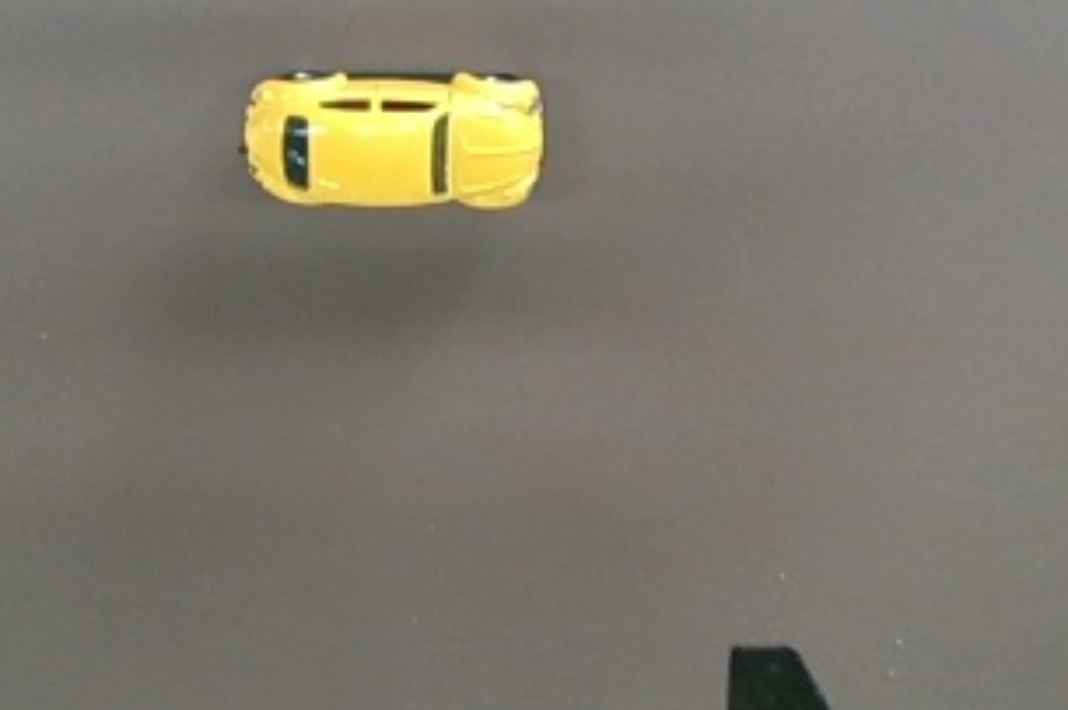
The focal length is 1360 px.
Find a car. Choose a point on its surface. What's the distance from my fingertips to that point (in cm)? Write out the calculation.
Where the fingertips would meet: at (332, 674), depth ≈ 16.4 cm
Car: at (330, 138), depth ≈ 46.4 cm
Forward = object depth - fingertip depth = 46.4 - 16.4 = 30.0 cm
Right of the fingertips ≈ -1.9 cm
Down from the fingertips ≈ -7.0 cm
Distance = sqrt(forward^2 + right^2 + down^2) = sqrt(30.0^2 + (-1.9)^2 + (-7.0)^2) = 30.9 cm
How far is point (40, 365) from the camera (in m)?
0.523
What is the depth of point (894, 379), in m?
0.528
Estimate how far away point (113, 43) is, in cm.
48.9
